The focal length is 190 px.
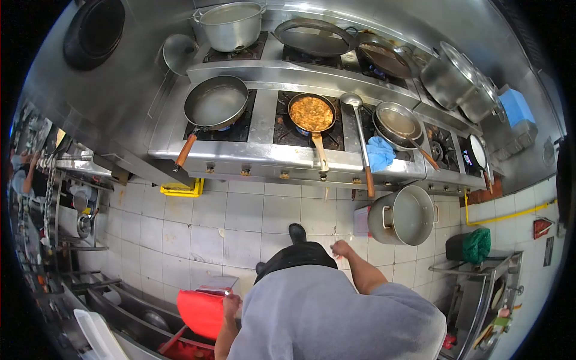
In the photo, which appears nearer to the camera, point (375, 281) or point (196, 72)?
point (375, 281)

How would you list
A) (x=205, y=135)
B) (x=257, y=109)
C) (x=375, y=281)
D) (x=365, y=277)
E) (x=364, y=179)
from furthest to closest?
(x=364, y=179) > (x=257, y=109) > (x=205, y=135) > (x=365, y=277) > (x=375, y=281)

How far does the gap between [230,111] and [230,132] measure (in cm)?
9.1

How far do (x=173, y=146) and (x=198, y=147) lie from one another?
0.370m

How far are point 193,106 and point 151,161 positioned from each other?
338 millimetres

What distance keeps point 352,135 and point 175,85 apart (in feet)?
3.082

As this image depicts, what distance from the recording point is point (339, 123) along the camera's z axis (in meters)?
0.777

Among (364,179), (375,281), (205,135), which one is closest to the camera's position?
(375,281)

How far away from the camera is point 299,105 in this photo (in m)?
0.734

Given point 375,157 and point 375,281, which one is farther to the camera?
point 375,157

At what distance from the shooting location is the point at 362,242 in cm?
137.6

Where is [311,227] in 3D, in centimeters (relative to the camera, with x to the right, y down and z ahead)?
(16.6, 36.0, 141.3)

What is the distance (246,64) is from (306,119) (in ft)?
1.422

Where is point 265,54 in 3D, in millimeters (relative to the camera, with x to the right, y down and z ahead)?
(-125, -637, 757)

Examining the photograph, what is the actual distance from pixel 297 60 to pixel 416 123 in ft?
2.108

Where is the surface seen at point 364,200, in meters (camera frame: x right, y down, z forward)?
(0.639, 0.163, 1.487)

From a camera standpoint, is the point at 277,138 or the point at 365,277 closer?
the point at 365,277

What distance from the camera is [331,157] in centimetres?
73.7

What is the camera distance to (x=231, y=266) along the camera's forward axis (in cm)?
123.5

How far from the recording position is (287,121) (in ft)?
2.513

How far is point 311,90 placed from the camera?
0.825m

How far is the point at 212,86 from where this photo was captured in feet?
2.326

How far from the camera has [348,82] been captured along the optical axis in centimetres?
86.0
